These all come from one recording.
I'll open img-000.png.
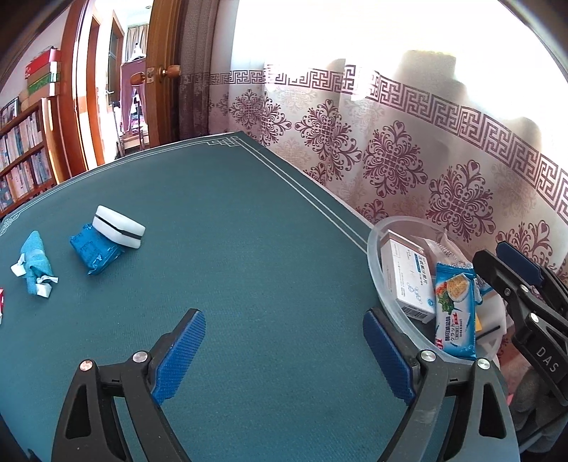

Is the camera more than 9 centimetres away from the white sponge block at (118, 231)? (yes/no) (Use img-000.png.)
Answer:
Yes.
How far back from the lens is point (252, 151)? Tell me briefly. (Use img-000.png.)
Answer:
Its depth is about 43.7 centimetres.
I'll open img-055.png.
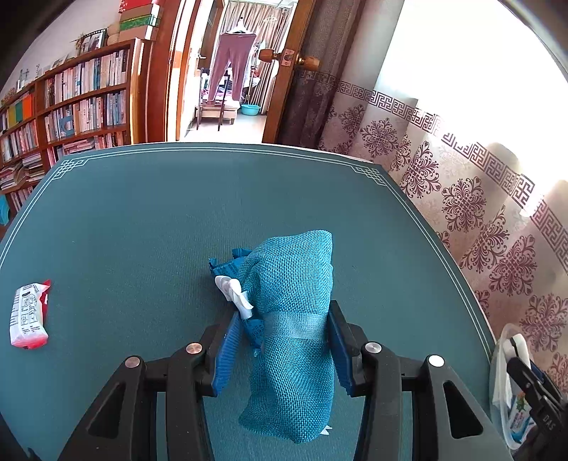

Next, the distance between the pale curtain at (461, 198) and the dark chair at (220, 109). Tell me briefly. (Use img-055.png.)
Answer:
roughly 311.9 centimetres
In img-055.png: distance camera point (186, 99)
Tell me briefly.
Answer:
198.4 centimetres, roughly.
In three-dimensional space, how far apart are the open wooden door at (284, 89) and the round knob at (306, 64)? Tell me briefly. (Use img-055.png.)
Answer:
12.3 centimetres
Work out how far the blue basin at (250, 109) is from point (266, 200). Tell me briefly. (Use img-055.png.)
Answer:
Around 384.8 centimetres.
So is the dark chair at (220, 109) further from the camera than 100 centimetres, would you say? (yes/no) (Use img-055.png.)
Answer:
Yes.
